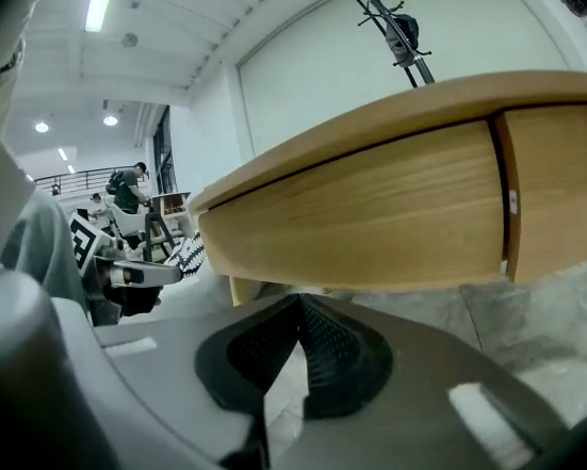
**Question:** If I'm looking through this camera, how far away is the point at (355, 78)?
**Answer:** approx. 92.6 centimetres

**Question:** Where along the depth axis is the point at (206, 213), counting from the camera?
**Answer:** approx. 26.5 centimetres

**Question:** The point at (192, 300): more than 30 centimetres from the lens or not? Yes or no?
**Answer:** yes

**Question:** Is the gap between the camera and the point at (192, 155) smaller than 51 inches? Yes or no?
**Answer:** no

